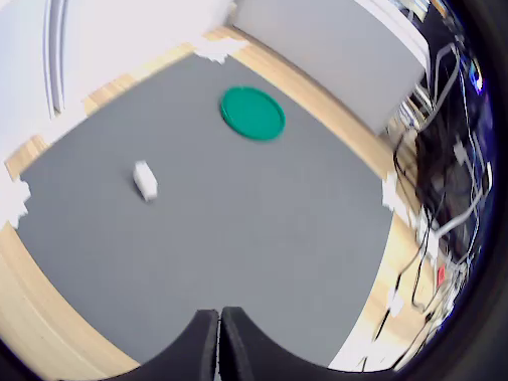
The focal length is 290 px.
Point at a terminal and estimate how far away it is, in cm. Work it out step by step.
Pixel: (145, 181)
Edges: (135, 163), (155, 198)
Apparent span = sqrt((155 - 135)**2 + (198 - 163)**2) = 40 px
Real span ~ 3.6 cm
Depth = focal length * real span / apparent span = 290 * 3.6 / 40 = 26.1 cm
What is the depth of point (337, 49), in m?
0.397
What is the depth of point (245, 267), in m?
0.245
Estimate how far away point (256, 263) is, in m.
0.250
